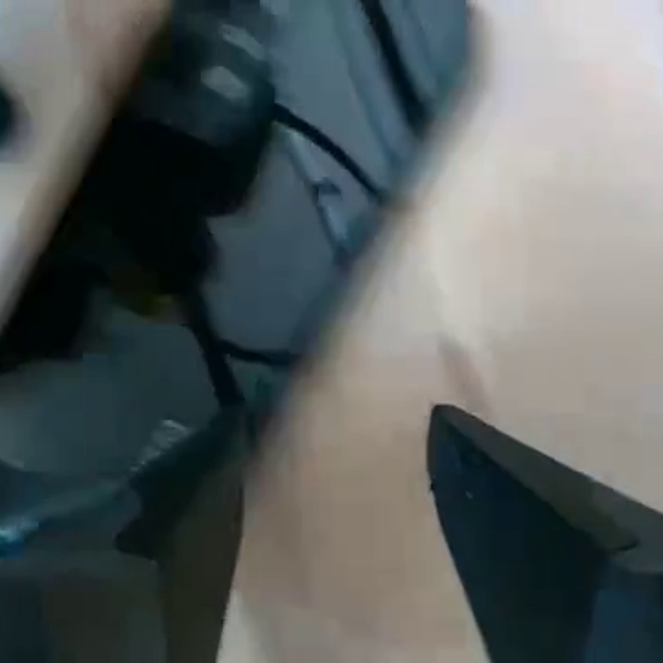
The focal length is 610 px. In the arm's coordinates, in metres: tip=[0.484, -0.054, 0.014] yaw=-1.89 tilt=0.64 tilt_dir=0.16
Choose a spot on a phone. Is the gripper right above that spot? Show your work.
Phone: pixel (197, 240)
Going straight down, the gripper lands at: (359, 437)
Gap right in the picture: about -0.035 m
Gap up in the picture: about 0.044 m
Picture right, in the arm's axes = (cos(yaw), sin(yaw)) = (cos(-1.89), sin(-1.89)) = (-0.314, -0.949)
Picture up, in the arm's axes = (-sin(yaw), cos(yaw)) = (0.949, -0.314)
Move = gap right * picture right + gap up * picture up = -0.035 * (-0.314, -0.949) + 0.044 * (0.949, -0.314) = (0.053, 0.019) m
New position = tip + move = (0.484, -0.054) + (0.053, 0.019) = (0.537, -0.035) m
Length of the move = sqrt(0.053^2 + 0.019^2) = 0.056 m
Lined up (within 0.02 m)? 0.056 >= 0.02, so no
